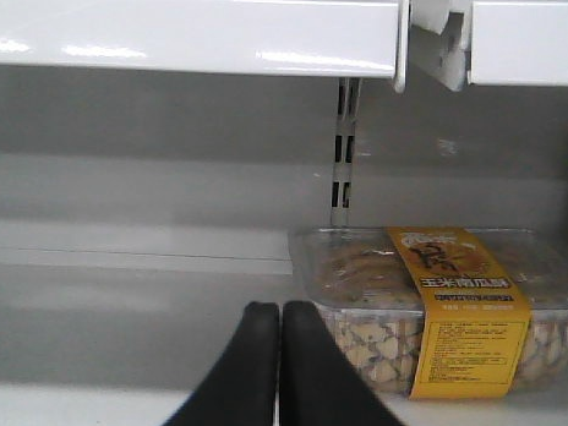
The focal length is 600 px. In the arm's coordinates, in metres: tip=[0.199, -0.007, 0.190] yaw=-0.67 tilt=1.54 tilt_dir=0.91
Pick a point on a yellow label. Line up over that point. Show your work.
Yellow label: at (476, 312)
Where the gripper would land: below the image
Gap right in the image ≈ 0.140 m
Gap up in the image ≈ 0.250 m
Image right, in the arm's axes = (cos(yaw), sin(yaw)) = (cos(-0.67), sin(-0.67)) = (0.784, -0.621)
Image up, in the arm's axes = (-sin(yaw), cos(yaw)) = (0.621, 0.784)
Move = gap right * image right + gap up * image up = 0.140 * (0.784, -0.621) + 0.250 * (0.621, 0.784) = (0.265, 0.109) m
New position = tip + move = (0.199, -0.007) + (0.265, 0.109) = (0.464, 0.102) m
Length of the move = sqrt(0.265^2 + 0.109^2) = 0.287 m
Already lined up (within 0.02 m)? 0.287 >= 0.02, so no
